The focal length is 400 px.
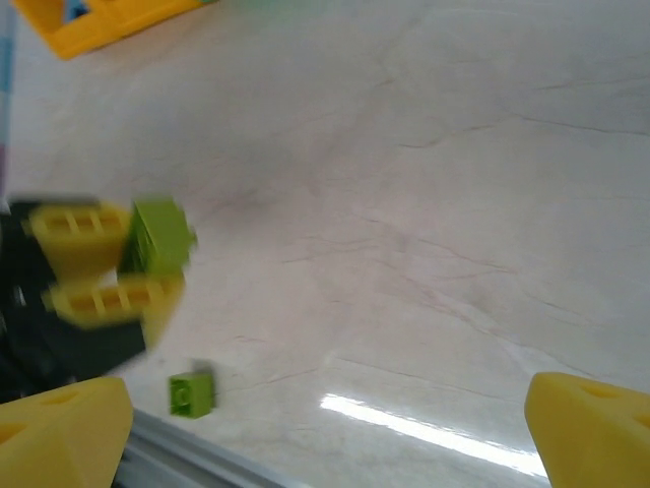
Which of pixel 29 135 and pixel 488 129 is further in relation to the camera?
pixel 29 135

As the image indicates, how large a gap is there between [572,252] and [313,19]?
237 mm

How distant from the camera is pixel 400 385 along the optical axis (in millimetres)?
246

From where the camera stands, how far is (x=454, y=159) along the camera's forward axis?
234 millimetres

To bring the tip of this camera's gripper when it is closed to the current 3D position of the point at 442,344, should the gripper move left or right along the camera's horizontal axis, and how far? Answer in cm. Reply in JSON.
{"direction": "right", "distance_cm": 7.0}

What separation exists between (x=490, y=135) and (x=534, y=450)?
170 mm

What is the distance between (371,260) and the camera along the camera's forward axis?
261 mm

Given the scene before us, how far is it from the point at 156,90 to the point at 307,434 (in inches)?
13.72

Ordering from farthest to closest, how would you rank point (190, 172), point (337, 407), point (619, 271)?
point (190, 172), point (337, 407), point (619, 271)

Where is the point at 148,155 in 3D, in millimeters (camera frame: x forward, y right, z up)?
(401, -173, 91)

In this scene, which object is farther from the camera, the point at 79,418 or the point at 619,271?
the point at 619,271

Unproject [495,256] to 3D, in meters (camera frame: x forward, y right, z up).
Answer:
(0.220, 0.097, -0.006)

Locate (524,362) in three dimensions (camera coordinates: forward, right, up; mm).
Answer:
(209, 108, -62)

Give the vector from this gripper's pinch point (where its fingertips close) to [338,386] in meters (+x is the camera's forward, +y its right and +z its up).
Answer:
(0.177, 0.011, -0.061)

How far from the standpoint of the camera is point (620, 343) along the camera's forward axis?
0.19m

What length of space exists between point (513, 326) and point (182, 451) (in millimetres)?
307

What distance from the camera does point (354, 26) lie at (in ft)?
0.91

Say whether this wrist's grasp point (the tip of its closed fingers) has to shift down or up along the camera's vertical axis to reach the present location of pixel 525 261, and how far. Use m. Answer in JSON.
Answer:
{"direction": "up", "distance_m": 0.026}

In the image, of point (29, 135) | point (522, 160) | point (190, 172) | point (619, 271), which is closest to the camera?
point (619, 271)

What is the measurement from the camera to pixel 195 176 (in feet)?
1.18

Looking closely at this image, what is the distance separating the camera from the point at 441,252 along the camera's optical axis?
0.24 metres

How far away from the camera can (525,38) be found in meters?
0.22

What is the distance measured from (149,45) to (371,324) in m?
0.36

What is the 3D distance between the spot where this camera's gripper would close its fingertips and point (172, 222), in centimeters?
13.2

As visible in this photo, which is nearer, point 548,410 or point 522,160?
point 548,410

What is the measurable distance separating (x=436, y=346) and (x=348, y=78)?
186 mm

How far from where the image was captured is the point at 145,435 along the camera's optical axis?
1.286 feet
